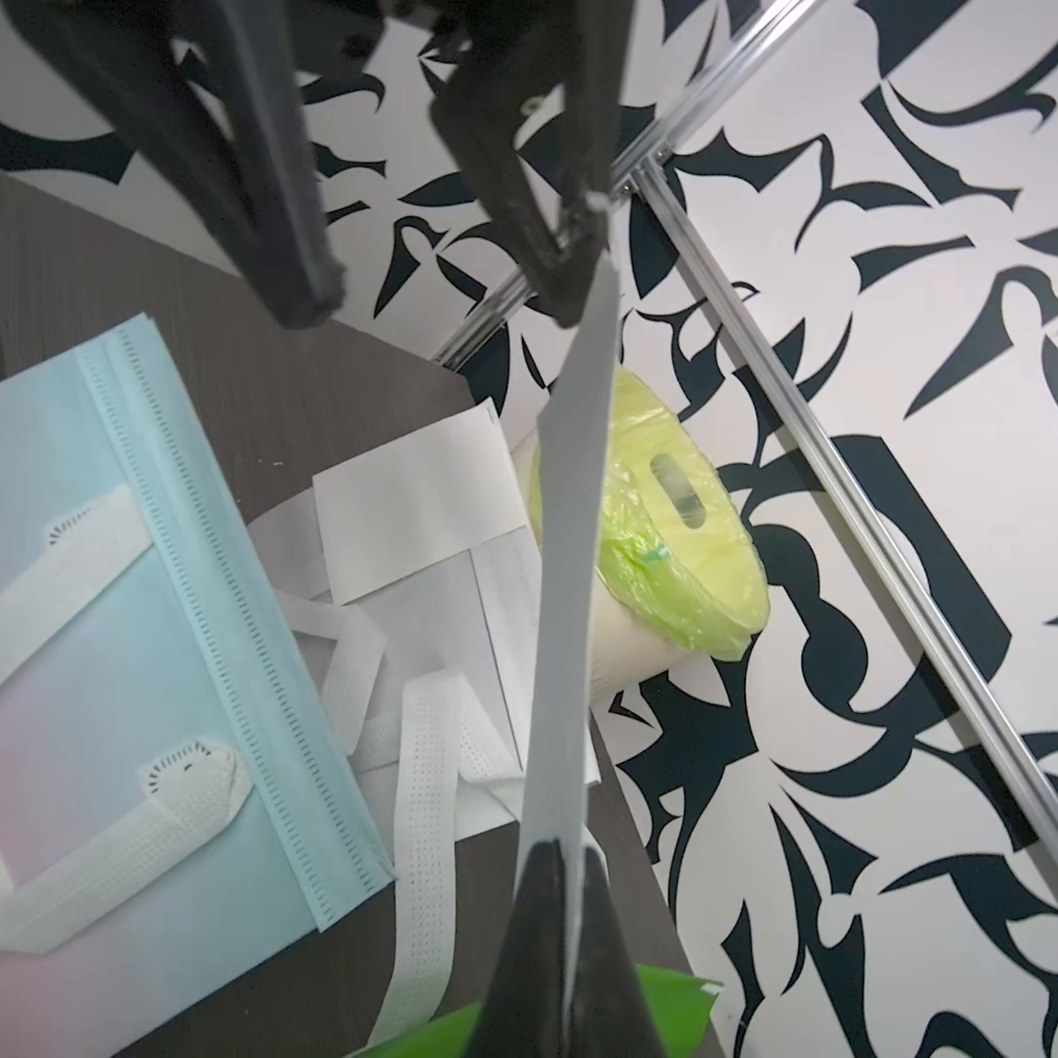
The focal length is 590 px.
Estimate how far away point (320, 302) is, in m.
0.092
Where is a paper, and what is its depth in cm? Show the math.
Position in the image: (424, 497)
Endpoints: (322, 542), (509, 462)
Size in pixels = √((509 - 322)² + (542 - 462)²) = 203 px
Real size ≈ 12.6 cm
Depth = focal length × real size / size in pixels = 590 × 12.6 / 203 = 36.6 cm
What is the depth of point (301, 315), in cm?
9.2
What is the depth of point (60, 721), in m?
0.209
